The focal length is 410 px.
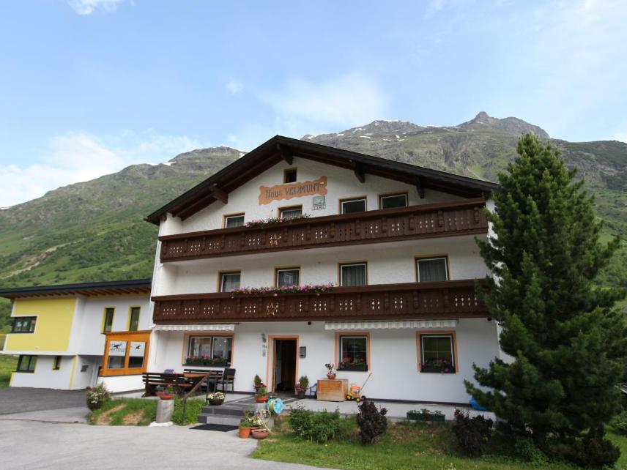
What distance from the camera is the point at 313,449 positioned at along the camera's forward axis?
1049 cm

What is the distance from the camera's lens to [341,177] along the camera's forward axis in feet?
64.9

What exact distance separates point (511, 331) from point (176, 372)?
1613 cm

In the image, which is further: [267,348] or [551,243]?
[267,348]

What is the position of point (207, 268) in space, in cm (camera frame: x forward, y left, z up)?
(2133, 546, -172)

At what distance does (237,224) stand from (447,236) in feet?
36.3

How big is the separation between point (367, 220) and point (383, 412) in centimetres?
828

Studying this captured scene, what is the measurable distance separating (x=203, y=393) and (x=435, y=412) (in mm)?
10165

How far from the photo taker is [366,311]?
1618 cm

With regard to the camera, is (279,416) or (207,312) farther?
(207,312)

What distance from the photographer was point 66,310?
25.5m

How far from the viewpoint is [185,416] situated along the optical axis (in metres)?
14.2

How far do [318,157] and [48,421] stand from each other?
1534 cm

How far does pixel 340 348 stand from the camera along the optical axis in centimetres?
1748

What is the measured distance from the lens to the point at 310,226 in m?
18.3

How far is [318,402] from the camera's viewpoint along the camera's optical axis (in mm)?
15811

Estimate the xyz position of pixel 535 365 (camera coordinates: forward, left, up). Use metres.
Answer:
(9.62, -5.35, -3.14)

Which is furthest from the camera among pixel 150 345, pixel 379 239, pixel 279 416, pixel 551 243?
pixel 150 345

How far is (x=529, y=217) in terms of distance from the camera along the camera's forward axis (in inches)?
407

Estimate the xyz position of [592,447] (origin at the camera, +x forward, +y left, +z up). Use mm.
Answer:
(9144, -6425, -4891)

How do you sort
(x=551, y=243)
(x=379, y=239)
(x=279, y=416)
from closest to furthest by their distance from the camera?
1. (x=551, y=243)
2. (x=279, y=416)
3. (x=379, y=239)

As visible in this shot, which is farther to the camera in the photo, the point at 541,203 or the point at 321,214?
the point at 321,214

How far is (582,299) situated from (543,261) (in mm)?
1273
